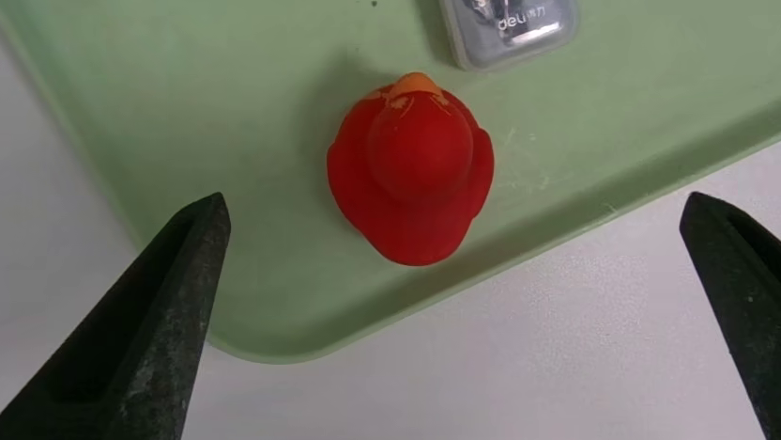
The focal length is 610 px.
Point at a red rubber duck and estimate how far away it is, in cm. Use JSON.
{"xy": [412, 167], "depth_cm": 14.6}
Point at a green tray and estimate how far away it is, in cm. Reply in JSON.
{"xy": [182, 63], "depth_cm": 16.9}
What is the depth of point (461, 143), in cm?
14.7
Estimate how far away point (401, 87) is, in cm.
15.2
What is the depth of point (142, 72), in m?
0.168
